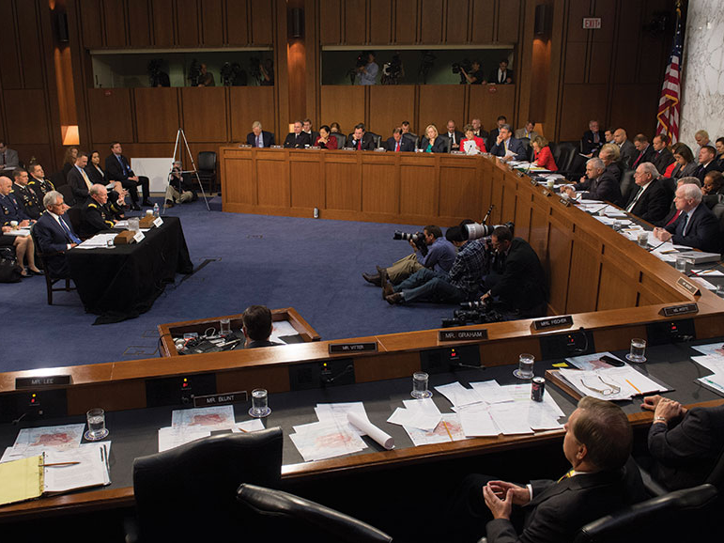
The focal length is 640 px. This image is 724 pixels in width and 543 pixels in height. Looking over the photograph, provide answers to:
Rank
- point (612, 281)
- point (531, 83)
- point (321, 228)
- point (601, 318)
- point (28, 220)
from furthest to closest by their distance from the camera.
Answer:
point (531, 83)
point (321, 228)
point (28, 220)
point (612, 281)
point (601, 318)

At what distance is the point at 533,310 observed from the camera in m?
5.90

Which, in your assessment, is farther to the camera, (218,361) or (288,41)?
(288,41)

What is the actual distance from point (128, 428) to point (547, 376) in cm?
200

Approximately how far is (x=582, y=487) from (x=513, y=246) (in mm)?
3983

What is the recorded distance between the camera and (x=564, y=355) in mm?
3438

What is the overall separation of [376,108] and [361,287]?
23.9 feet

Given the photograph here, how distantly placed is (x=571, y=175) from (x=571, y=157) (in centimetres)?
159

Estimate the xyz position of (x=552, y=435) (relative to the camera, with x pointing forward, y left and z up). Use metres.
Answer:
(2.70, -0.80, -0.69)

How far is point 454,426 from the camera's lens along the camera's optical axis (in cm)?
276

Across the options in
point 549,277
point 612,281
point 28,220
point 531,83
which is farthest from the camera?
point 531,83

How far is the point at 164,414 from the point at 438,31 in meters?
11.5

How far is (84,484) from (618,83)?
12571 millimetres

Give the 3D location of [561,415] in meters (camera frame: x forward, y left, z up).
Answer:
(2.86, -0.88, -0.64)

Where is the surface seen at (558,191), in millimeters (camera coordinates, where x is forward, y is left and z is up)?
(7009, -2136, 874)

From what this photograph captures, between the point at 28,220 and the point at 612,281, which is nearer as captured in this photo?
the point at 612,281

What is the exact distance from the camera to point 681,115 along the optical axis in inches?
450

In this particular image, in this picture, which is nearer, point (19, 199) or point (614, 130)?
point (19, 199)

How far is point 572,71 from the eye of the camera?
12409 millimetres

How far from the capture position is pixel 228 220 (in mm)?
10298

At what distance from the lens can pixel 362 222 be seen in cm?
1017

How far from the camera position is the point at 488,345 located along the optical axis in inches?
130

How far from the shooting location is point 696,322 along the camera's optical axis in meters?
3.59
